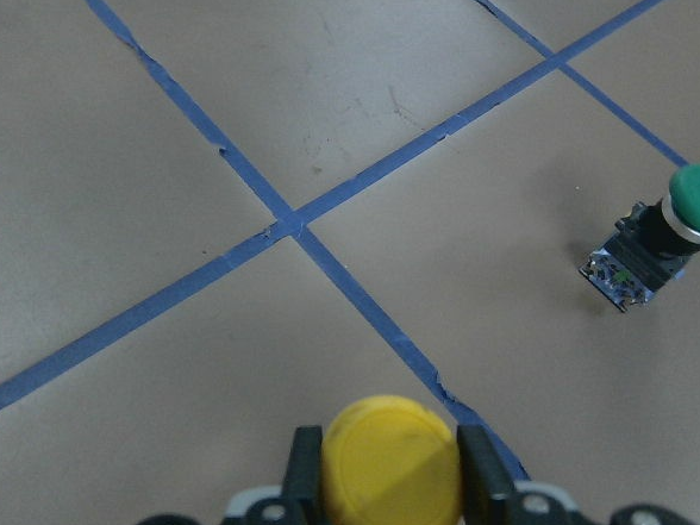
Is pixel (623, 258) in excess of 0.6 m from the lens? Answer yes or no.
no
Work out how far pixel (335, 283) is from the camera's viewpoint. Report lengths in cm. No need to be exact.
27 cm
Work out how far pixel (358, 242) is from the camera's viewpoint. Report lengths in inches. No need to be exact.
11 in
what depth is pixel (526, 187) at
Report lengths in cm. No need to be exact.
33 cm
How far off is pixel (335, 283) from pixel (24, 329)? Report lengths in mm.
137 mm
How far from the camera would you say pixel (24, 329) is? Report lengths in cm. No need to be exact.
23 cm
